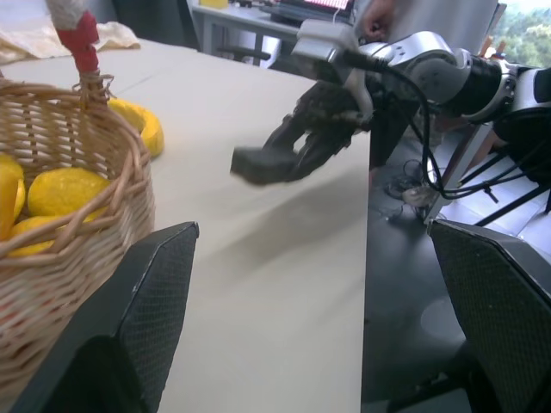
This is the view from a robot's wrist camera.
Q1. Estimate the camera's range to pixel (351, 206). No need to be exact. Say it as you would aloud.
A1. thirty-six centimetres

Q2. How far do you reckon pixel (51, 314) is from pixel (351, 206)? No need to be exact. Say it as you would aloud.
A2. twenty-eight centimetres

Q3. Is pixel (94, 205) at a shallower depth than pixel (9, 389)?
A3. yes

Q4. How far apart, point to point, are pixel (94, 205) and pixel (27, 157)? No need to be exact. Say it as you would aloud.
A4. eighteen centimetres

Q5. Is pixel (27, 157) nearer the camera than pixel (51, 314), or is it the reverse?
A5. pixel (51, 314)

